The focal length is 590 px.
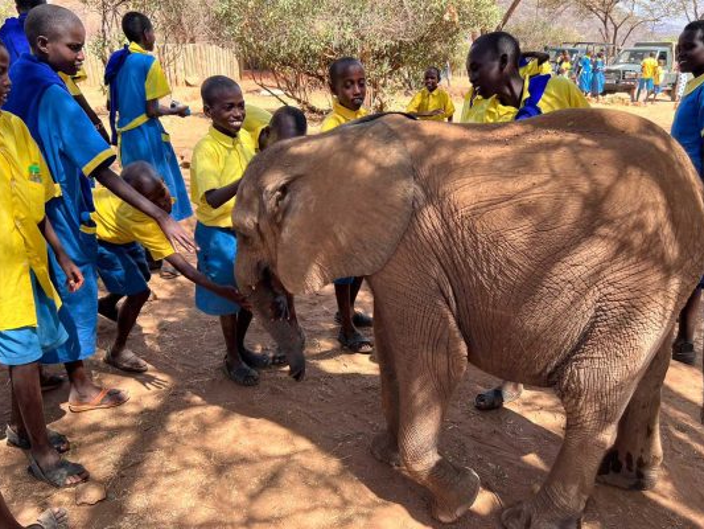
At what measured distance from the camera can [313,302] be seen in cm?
557

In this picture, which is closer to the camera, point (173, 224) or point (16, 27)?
point (173, 224)

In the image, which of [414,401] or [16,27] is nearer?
[414,401]

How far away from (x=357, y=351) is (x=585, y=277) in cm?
250

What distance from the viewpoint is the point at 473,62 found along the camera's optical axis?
148 inches

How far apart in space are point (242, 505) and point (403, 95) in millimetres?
16271

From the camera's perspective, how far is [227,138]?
3697 millimetres

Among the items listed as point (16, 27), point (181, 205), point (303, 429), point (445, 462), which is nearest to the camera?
point (445, 462)

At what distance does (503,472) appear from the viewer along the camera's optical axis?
10.5ft

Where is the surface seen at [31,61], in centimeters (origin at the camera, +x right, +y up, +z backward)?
(-177, 112, -325)

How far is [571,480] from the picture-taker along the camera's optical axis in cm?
262

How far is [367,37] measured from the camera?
565 inches

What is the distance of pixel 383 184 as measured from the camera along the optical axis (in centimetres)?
244

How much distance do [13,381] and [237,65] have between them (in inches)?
982

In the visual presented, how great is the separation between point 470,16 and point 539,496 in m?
14.7

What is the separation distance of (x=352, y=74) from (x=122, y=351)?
2.55 m

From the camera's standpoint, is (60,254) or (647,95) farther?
(647,95)

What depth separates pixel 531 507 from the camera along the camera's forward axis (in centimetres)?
273

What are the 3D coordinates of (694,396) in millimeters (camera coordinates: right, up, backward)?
(2308, -887, -3992)

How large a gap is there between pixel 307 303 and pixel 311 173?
3048 millimetres

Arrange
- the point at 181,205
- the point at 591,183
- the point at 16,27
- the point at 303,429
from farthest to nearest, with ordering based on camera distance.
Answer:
the point at 181,205
the point at 16,27
the point at 303,429
the point at 591,183

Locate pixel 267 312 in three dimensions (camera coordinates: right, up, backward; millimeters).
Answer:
(-460, -262, -3208)

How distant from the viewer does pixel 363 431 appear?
11.7 ft
